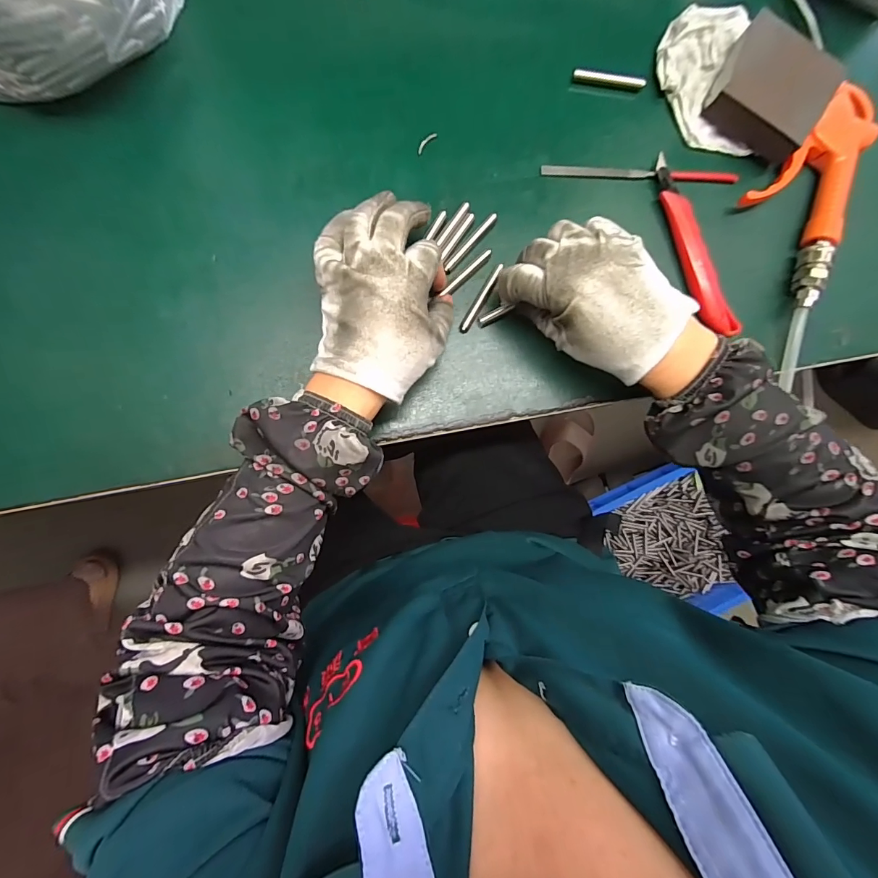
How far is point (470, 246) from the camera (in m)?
0.32
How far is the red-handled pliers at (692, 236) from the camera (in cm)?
32.7
